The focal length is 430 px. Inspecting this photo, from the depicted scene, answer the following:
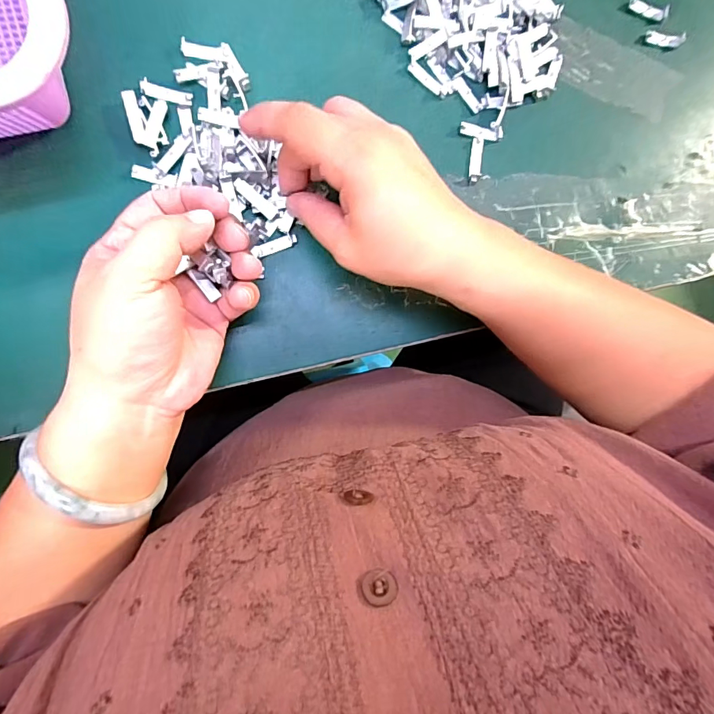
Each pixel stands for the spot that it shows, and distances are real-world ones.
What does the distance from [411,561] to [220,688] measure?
0.074 m

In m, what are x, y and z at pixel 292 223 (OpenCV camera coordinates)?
(-0.039, -0.082, 0.263)

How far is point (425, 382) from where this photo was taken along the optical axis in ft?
1.049

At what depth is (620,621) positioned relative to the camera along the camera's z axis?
0.139 metres

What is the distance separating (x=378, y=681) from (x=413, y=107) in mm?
304

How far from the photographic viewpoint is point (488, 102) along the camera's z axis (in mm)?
282

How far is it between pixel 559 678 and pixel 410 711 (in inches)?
1.83

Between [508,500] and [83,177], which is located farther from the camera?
[83,177]

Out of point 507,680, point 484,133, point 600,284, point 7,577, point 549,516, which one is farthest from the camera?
point 484,133

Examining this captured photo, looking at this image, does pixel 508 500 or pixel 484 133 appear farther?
pixel 484 133

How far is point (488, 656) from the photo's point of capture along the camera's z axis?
0.139m

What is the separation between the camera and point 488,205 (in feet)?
0.942

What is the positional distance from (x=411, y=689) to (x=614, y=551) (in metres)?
0.085

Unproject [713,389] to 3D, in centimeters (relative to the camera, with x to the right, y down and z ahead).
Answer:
(18.3, 1.7, 22.2)

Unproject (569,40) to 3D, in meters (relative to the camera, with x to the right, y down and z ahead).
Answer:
(0.145, -0.216, 0.294)

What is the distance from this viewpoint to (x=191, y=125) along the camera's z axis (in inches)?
10.09

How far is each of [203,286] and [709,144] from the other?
0.365m

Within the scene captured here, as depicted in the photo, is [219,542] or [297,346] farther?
[297,346]

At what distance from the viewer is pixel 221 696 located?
0.427 ft

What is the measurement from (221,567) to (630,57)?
0.403 m

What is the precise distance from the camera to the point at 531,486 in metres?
0.179

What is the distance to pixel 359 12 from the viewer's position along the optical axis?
0.897 ft

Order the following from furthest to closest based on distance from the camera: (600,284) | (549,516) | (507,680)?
(600,284) > (549,516) > (507,680)
